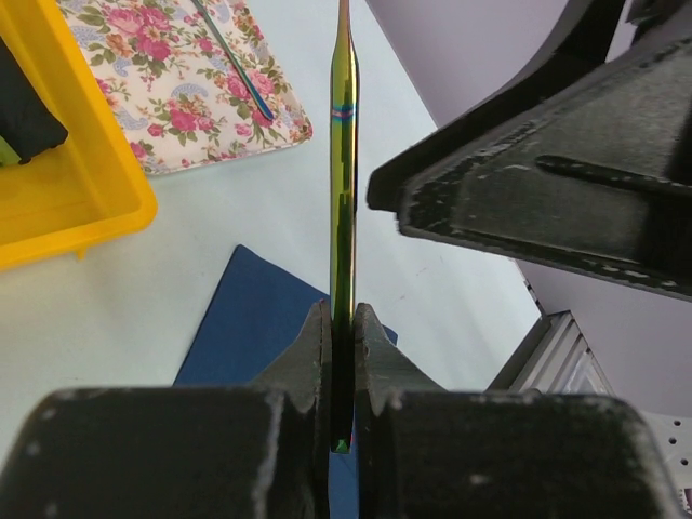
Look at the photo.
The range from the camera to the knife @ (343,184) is 10.7 cm.
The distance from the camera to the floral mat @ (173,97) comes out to 40.4 cm.
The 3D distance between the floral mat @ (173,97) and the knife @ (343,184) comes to 36.8 cm.
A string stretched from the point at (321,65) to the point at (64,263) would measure 40.3 cm.
